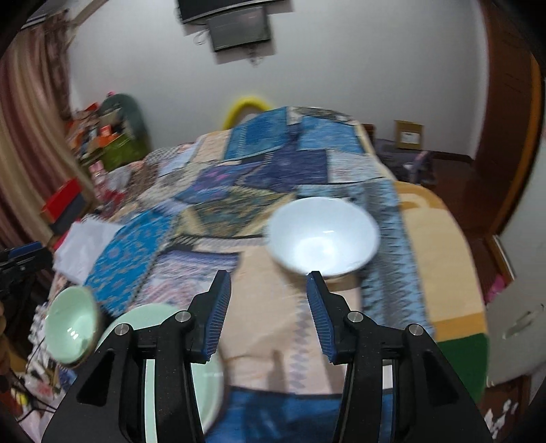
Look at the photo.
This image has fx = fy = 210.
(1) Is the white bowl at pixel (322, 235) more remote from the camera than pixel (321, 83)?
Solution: no
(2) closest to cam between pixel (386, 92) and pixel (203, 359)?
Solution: pixel (203, 359)
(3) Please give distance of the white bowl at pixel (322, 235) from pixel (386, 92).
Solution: 153.3 centimeters
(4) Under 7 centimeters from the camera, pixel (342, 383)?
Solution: no
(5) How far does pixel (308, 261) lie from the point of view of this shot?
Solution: 29.2 centimeters
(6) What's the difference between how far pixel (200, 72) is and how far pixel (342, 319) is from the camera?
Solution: 111.3 centimeters
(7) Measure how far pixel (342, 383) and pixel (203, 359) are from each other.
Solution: 18.9 centimeters
